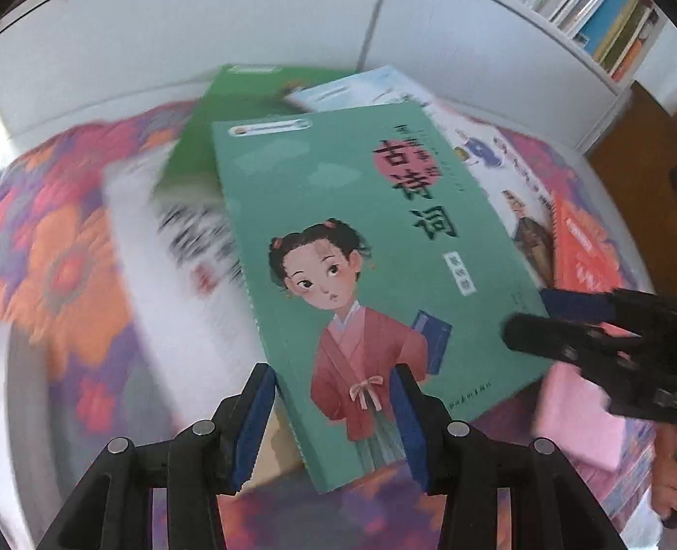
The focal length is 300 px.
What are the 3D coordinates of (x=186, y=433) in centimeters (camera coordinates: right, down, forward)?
(-4.2, 4.3, 6.7)

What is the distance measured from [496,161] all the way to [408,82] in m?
0.134

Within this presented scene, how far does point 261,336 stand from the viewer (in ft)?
0.428

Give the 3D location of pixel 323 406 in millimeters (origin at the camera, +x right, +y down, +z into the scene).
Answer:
(-6, 58, 123)

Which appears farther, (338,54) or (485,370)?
(338,54)

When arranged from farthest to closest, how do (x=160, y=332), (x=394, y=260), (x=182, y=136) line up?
(x=182, y=136) > (x=394, y=260) > (x=160, y=332)

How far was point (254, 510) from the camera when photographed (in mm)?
100

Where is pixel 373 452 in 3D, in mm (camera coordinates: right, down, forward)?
(16, 80, 118)

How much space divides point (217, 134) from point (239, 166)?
37mm

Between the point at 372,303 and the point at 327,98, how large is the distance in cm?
18.5

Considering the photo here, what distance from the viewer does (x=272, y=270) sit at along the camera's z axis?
144mm

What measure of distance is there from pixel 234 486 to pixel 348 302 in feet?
0.323

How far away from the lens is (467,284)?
158mm

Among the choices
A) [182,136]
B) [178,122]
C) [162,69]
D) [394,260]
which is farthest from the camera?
[162,69]

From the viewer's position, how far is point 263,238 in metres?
0.149

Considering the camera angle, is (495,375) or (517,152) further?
(517,152)

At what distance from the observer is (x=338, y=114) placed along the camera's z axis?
19.8 centimetres

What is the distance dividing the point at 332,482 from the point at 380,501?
30 mm

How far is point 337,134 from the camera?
18.9cm

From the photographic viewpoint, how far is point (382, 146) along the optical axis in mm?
190

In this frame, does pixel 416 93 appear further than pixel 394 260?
Yes

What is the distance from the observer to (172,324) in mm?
129

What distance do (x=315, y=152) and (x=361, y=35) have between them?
0.215 metres
